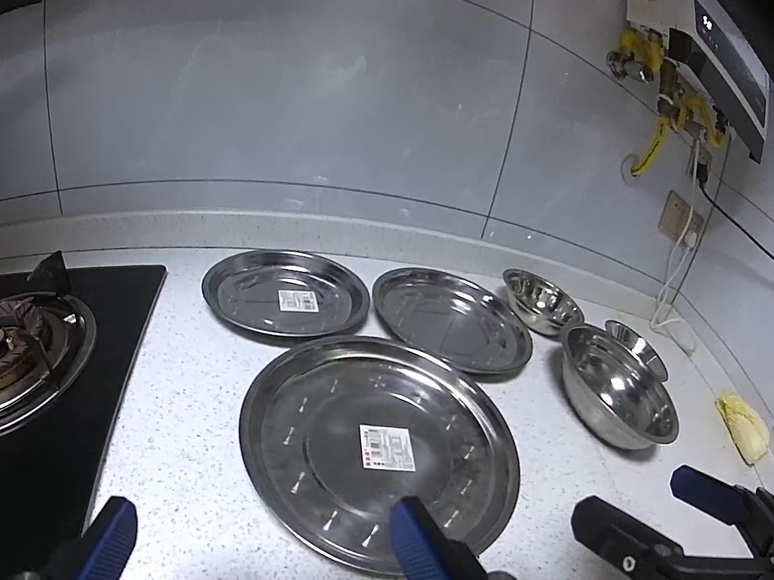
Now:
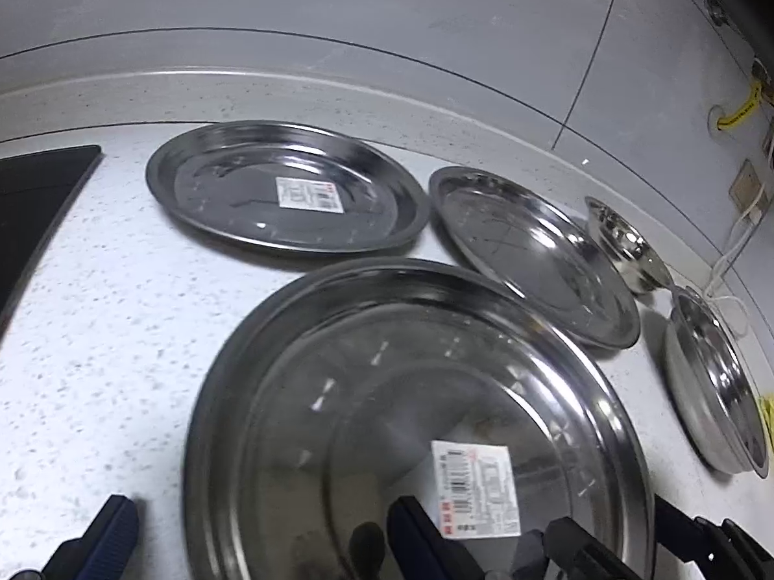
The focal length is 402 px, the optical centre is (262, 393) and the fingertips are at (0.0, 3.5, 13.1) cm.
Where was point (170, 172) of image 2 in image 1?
[214, 287]
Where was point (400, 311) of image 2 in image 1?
[347, 364]
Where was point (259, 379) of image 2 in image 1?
[270, 397]
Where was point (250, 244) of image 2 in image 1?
[264, 334]
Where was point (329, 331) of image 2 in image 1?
[306, 375]
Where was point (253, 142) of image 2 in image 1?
[263, 265]
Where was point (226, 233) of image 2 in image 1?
[250, 327]
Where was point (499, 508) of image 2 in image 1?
[400, 457]
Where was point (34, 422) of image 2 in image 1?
[157, 417]
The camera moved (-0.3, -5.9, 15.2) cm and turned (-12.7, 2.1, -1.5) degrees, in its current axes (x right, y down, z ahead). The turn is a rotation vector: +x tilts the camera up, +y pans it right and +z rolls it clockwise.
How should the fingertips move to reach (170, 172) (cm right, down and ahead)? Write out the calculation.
Match in image 1: (214, 287)
Lens distortion: too large to triangulate
Estimated depth ≈ 21.1 cm
Right of the camera ≈ -5.6 cm
Down from the camera ≈ -13.3 cm
Offset = (right, down, depth) - fingertips = (-5.6, -13.3, 21.1) - (0.0, 3.5, 13.1) = (-5.6, -16.8, 8.0) cm
Would the fingertips close on that exact spot? no
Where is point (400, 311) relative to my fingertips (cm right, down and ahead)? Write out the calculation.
Match in image 1: (347, 364)
Lens distortion: too large to triangulate
Estimated depth ≈ 17.0 cm
Right of the camera ≈ 6.2 cm
Down from the camera ≈ -3.6 cm
Offset = (right, down, depth) - fingertips = (6.2, -3.6, 17.0) - (0.0, 3.5, 13.1) = (6.2, -7.1, 3.9) cm
Would the fingertips close on that exact spot? no
